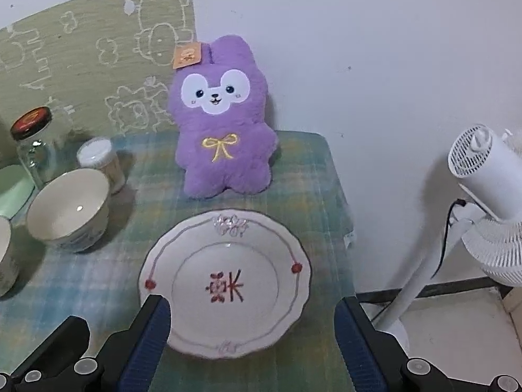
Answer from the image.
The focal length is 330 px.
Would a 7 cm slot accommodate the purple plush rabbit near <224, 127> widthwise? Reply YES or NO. NO
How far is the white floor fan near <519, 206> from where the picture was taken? about 37.6 cm
